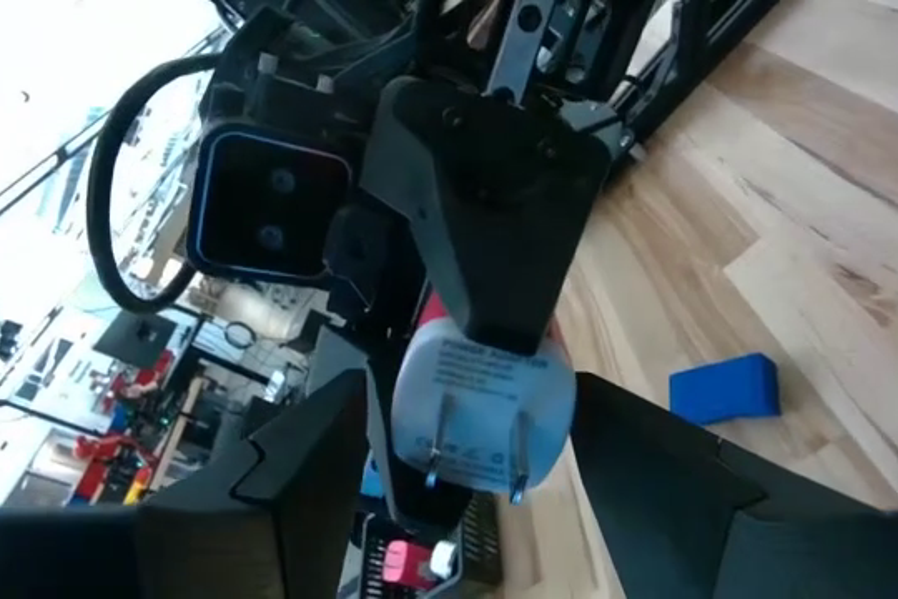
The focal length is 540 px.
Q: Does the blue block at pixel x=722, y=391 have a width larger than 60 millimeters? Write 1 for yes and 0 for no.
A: 0
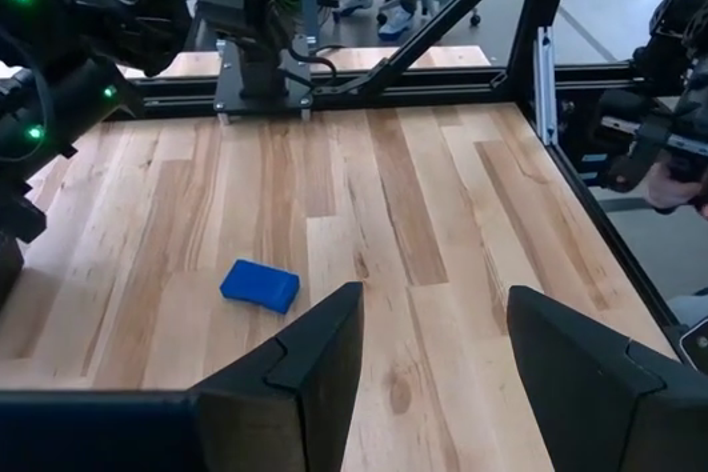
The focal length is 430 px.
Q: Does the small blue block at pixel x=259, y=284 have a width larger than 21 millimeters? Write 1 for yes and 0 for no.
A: 1
